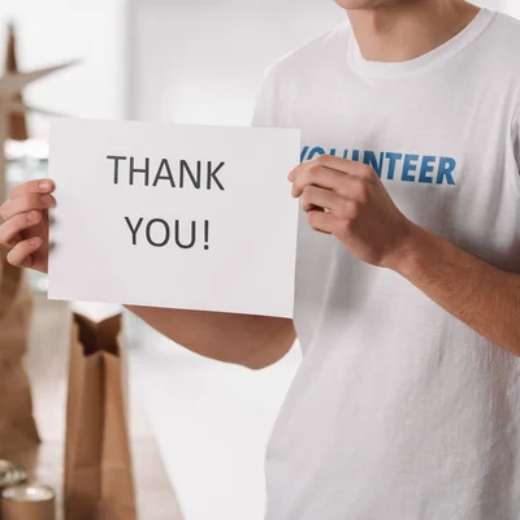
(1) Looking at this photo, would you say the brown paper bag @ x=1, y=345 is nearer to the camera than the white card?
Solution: No
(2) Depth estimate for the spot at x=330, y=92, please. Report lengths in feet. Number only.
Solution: 6.1
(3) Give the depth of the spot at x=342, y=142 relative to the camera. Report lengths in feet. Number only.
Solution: 6.0
